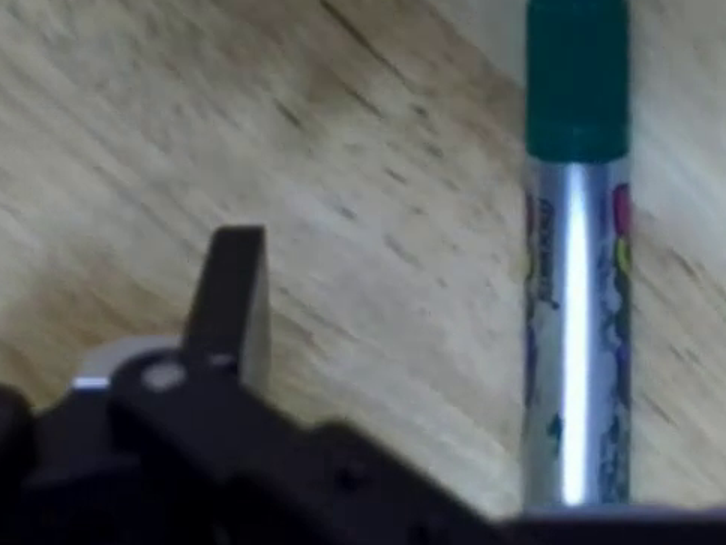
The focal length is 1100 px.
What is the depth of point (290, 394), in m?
0.21
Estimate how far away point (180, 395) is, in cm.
11.1
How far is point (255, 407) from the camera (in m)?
0.11
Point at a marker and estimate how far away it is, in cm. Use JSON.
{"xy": [579, 15], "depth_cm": 17.1}
